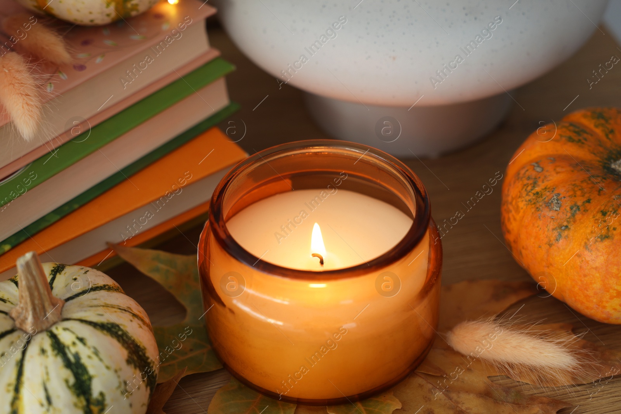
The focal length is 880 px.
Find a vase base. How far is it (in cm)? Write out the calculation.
Pixel: (408, 124)
Endpoints: (313, 118), (496, 124)
Span in the image = sqrt((496 - 313)^2 + (124 - 118)^2) = 183 px
Actual span ≈ 9.5 cm
Depth = focal length * actual span / span in the image = 880 * 9.5 / 183 = 45.7 cm
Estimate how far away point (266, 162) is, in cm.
36.1
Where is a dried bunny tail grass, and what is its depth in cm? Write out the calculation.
Pixel: (521, 350)
Endpoints: (448, 333), (583, 366)
Span in the image = sqrt((583 - 448)^2 + (366 - 333)^2) = 139 px
Actual span ≈ 5.7 cm
Depth = focal length * actual span / span in the image = 880 * 5.7 / 139 = 36.1 cm
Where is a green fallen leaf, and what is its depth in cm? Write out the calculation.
Pixel: (187, 293)
Endpoints: (157, 251), (195, 372)
Span in the image = sqrt((195 - 157)^2 + (372 - 251)^2) = 127 px
Actual span ≈ 5.5 cm
Depth = focal length * actual span / span in the image = 880 * 5.5 / 127 = 38.1 cm
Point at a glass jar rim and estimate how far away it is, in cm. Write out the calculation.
Pixel: (333, 274)
Endpoints: (210, 216), (430, 210)
Span in the image = sqrt((430 - 210)^2 + (216 - 210)^2) = 220 px
Actual span ≈ 8.2 cm
Depth = focal length * actual span / span in the image = 880 * 8.2 / 220 = 32.8 cm
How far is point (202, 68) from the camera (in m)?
0.425
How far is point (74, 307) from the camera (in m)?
0.325
